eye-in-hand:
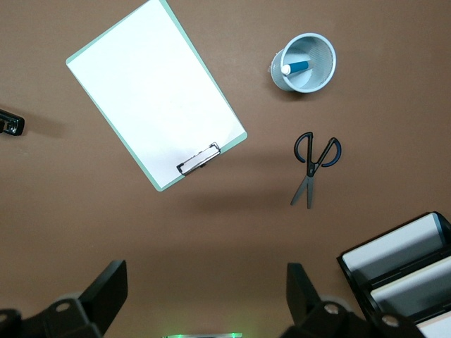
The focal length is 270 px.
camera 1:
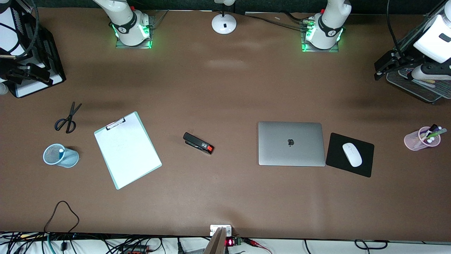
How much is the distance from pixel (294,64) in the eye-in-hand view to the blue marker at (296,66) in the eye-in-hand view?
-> 0.5 centimeters.
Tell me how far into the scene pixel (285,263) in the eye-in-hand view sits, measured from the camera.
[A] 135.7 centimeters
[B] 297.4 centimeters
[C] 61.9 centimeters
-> C
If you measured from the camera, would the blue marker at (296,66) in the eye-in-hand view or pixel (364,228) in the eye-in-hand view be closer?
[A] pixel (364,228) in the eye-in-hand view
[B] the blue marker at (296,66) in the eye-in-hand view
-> B
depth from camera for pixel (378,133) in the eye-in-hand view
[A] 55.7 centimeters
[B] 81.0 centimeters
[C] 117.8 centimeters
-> A
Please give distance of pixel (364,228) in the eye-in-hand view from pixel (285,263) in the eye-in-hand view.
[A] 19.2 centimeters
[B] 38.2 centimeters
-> A
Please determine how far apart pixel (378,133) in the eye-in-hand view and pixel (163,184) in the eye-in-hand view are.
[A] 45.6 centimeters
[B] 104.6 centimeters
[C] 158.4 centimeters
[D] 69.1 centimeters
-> A
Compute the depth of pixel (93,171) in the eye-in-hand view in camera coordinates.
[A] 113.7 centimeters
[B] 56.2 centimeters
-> B
